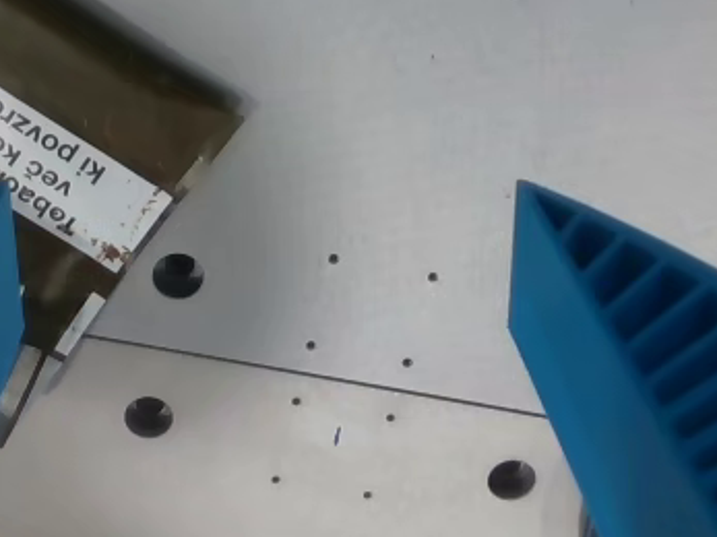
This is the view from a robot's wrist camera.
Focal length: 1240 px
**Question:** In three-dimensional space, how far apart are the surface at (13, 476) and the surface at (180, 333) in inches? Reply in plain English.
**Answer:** Straight-line distance, the surface at (13, 476) to the surface at (180, 333): 3.5 inches.

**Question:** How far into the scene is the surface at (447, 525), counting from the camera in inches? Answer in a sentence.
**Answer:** Measured from the camera, the surface at (447, 525) is 19.6 inches away.

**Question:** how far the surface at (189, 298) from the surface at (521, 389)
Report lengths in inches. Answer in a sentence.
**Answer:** The direct distance between the surface at (189, 298) and the surface at (521, 389) works out to 5.0 inches.

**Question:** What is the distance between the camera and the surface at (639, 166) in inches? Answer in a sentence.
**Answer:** The surface at (639, 166) lies at roughly 17.0 inches from the camera.

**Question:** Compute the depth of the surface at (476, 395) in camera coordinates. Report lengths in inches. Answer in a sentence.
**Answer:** The camera is separated from the surface at (476, 395) by 18.5 inches.

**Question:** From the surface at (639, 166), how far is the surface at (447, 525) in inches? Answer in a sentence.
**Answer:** In the real scene, the surface at (639, 166) and the surface at (447, 525) are separated by 6.4 inches, point to point.

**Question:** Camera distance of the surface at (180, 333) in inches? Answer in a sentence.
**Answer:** Looking through the camera, the surface at (180, 333) is about 17.7 inches away.

